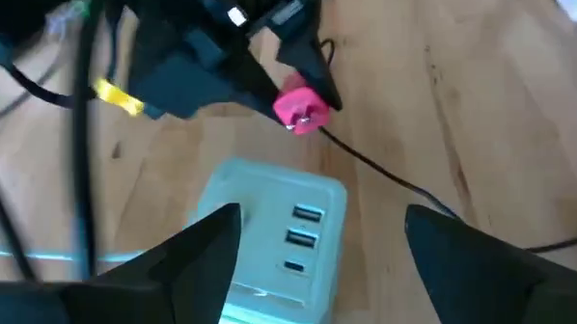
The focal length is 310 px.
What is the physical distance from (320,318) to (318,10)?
0.515 feet

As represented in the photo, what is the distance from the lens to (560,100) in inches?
11.24

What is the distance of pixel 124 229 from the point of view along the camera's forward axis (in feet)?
0.748

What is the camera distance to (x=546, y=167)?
0.249 metres

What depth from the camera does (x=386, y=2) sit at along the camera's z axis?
37.1 cm

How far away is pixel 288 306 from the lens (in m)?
0.124

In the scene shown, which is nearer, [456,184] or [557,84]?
[456,184]

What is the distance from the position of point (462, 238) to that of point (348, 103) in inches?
8.85

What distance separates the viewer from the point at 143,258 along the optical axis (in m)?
0.067

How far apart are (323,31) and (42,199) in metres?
0.305

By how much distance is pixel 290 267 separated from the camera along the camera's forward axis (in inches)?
5.16

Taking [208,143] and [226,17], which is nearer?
[226,17]

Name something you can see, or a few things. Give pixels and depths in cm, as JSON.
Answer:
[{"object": "white charger cube", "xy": [275, 239], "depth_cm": 13.7}]

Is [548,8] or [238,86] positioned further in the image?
[548,8]

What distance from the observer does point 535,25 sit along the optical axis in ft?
1.129

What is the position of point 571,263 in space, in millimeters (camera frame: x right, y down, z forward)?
(193, 69, 209)

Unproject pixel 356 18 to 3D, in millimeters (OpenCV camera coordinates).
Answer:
(78, -164, 355)
